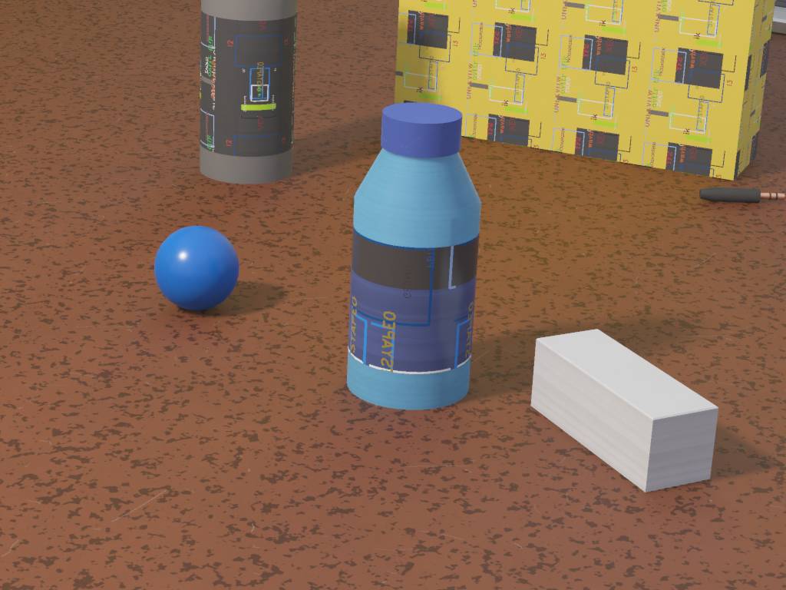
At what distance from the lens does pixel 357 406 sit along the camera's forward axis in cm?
68.7

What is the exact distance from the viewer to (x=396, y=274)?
2.192 feet

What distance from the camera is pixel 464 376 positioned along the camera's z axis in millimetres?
696

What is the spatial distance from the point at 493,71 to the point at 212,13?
18.6cm

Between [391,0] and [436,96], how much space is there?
37.8 centimetres

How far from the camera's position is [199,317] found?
2.510 ft

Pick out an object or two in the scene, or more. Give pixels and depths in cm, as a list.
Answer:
- ball (196, 268): 75.1 cm
- bottle (414, 264): 66.5 cm

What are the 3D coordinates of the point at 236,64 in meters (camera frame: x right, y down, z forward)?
(-0.081, -0.118, 0.921)

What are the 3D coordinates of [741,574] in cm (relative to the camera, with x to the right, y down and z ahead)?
(11.3, 9.0, 58.0)

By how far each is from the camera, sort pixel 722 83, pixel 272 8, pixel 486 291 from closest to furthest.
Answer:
1. pixel 486 291
2. pixel 272 8
3. pixel 722 83

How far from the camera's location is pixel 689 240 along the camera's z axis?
0.892 metres

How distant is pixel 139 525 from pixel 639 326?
0.276 m

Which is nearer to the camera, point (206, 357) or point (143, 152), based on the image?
point (206, 357)

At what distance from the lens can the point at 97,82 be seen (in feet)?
3.693

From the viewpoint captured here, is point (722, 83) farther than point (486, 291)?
Yes

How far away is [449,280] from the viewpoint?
26.44 inches

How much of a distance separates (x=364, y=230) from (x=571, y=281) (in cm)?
18.3

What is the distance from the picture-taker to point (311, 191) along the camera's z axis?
0.937m
